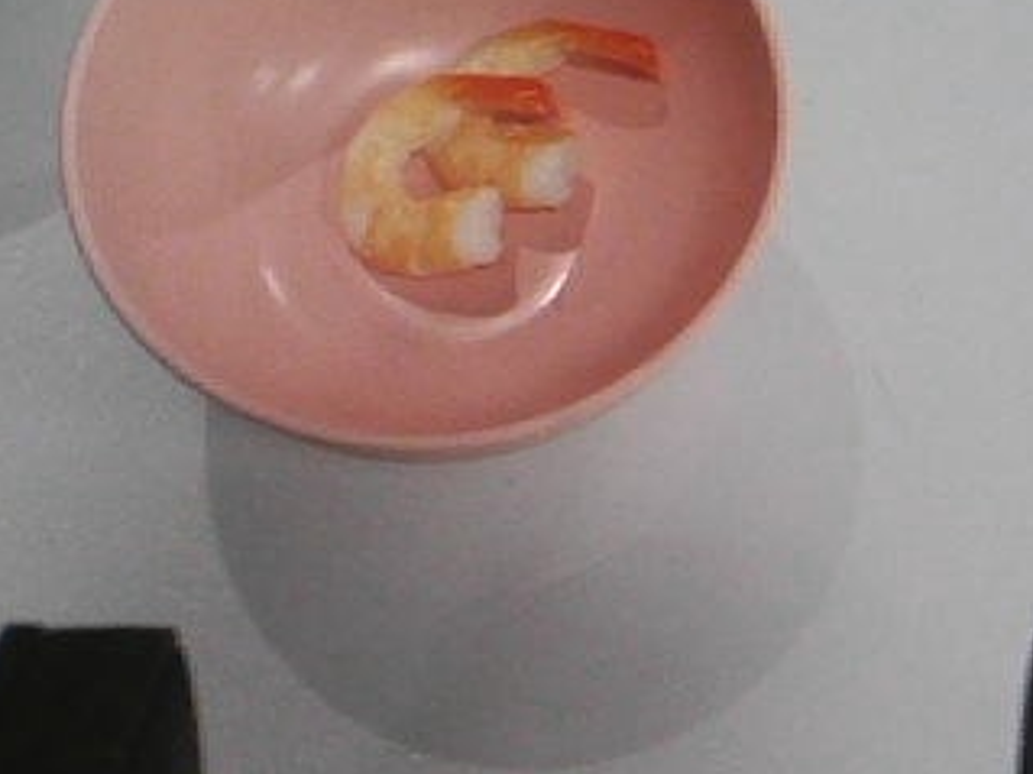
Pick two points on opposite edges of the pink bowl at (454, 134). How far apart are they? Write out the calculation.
Physical size ≈ 13.2 cm
Edges: (63, 134), (782, 134)
Apparent size = 782 − 63 = 719 px
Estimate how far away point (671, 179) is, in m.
0.330
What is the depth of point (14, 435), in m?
0.332
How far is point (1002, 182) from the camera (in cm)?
35.2
